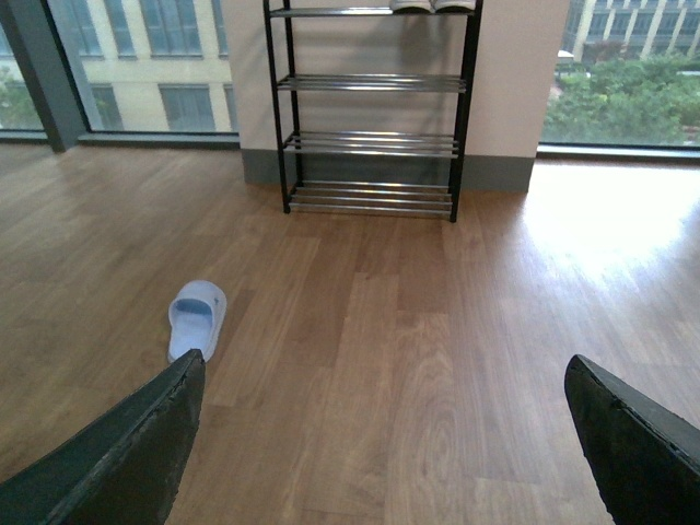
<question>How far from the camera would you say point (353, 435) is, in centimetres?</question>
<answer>65.6 centimetres</answer>
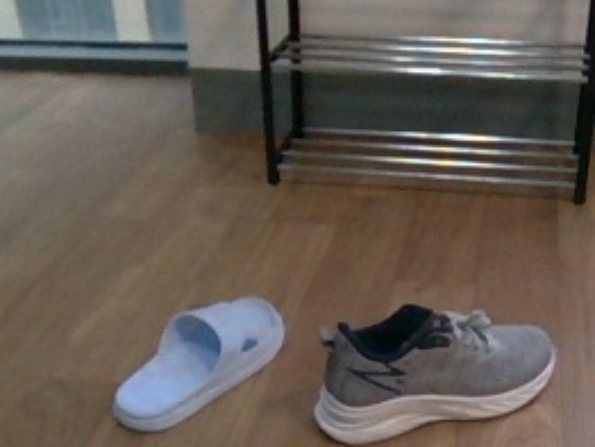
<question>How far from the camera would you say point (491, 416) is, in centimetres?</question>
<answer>91.8 centimetres</answer>
